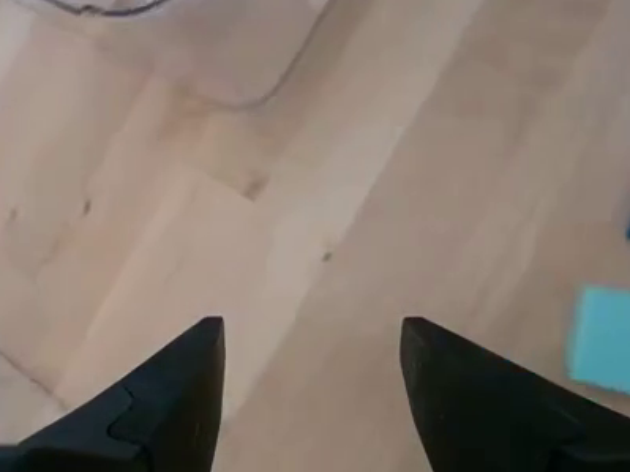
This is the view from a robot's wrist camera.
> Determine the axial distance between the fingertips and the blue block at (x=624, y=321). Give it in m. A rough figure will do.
0.07 m forward.
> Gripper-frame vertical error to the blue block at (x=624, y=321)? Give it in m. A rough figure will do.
It's 0.03 m down.
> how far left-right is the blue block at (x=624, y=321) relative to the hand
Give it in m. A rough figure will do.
That's 0.12 m right.
